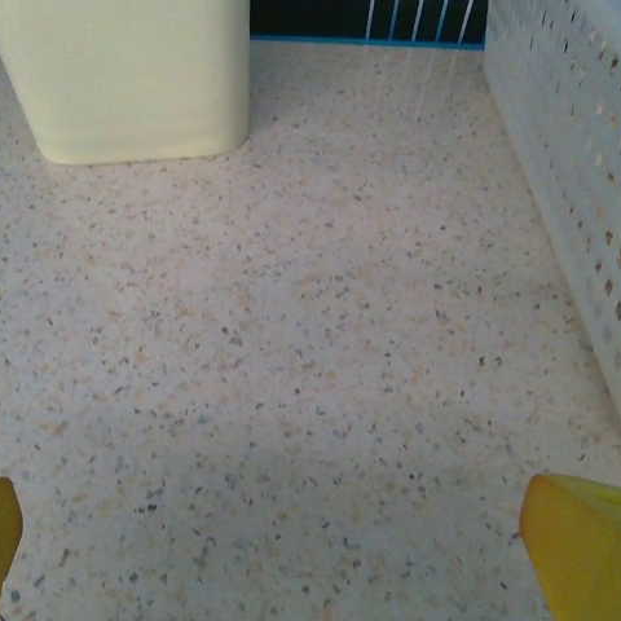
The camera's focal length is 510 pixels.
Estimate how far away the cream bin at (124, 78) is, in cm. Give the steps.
Real size ≈ 11.4 cm
Opposite edges: (12, 82), (249, 82)
Size in the image = 249 - 12 = 237 px
Depth = focal length · real size / size in the image = 510 · 11.4 / 237 = 24.5 cm
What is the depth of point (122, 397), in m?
0.18
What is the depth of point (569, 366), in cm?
19.0
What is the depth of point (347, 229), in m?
0.24
